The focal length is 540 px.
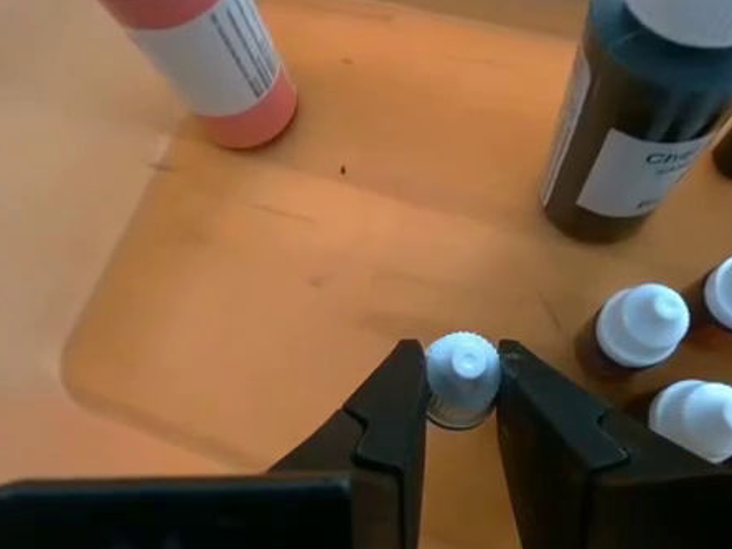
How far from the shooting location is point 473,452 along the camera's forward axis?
14.4cm

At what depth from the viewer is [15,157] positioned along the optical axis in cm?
20.3

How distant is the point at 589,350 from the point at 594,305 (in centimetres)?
2.1

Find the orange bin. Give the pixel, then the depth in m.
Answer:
[208, 286], 0.173 m

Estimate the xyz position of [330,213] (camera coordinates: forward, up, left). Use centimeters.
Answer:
(17.3, 2.0, 1.1)

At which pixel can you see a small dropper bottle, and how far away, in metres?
(462, 376), 0.095 metres

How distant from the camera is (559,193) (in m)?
0.140

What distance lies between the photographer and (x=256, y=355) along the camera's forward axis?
0.163 m

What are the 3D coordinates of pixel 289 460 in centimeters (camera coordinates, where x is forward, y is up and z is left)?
(6.3, -2.1, 0.9)

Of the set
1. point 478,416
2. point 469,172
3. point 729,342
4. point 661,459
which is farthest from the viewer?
point 469,172

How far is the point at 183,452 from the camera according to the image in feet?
0.518

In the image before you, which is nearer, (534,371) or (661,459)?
(661,459)

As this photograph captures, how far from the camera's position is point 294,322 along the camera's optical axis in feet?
0.539

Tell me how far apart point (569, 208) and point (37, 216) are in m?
0.176

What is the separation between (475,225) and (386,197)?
0.030 metres

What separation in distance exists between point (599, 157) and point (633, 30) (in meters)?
0.031

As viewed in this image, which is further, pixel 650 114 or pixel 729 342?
pixel 729 342

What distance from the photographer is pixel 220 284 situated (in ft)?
0.564

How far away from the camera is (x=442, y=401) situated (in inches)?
3.88
